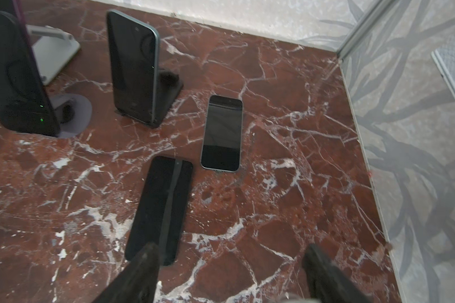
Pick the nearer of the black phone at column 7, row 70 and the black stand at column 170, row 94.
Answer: Looks like the black phone.
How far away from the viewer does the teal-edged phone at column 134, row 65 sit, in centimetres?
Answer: Around 27.1 cm.
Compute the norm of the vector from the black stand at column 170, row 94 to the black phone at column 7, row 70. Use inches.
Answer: That's roughly 8.3 in.
